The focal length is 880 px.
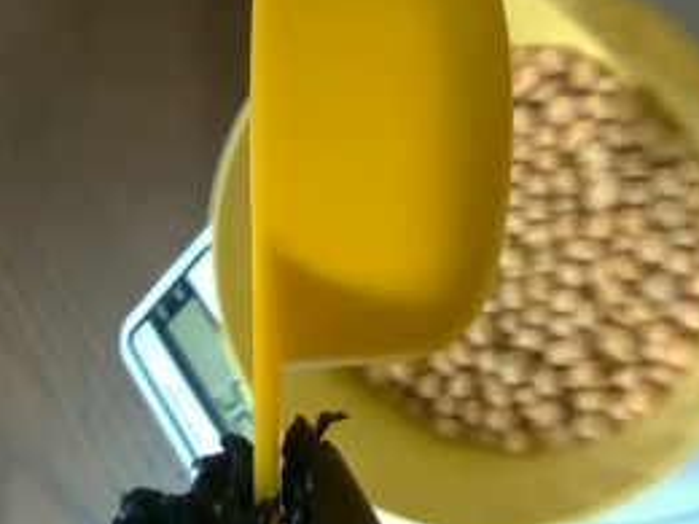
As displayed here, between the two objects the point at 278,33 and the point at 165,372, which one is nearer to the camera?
the point at 278,33

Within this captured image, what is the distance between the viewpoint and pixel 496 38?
0.331 ft

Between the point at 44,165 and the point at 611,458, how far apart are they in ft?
0.823

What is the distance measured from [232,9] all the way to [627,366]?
18.6cm

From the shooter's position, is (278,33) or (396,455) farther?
(396,455)

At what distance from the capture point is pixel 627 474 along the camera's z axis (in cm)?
17.6

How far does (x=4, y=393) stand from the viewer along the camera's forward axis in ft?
1.154

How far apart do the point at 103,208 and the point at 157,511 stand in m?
0.264

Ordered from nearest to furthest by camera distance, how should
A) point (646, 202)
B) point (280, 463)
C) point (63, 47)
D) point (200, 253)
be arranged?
point (280, 463) → point (646, 202) → point (200, 253) → point (63, 47)

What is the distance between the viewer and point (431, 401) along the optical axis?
220mm

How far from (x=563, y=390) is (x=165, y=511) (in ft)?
0.467

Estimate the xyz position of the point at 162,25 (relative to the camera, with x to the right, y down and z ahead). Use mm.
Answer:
(-72, -90, 322)

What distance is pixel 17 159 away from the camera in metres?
0.353

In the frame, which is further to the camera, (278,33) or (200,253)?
(200,253)

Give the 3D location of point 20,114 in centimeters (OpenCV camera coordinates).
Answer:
(-14.0, -6.3, 35.3)

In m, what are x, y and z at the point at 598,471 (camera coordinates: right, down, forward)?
(0.050, 0.042, 0.186)

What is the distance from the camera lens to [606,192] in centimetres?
20.4

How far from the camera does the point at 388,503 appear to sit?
0.627 ft

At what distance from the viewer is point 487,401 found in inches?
8.49

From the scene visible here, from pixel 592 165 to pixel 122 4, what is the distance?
0.678 feet

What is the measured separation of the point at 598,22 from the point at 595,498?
3.83 inches

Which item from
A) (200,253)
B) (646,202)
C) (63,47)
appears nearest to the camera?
(646,202)

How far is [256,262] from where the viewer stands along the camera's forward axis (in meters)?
0.095
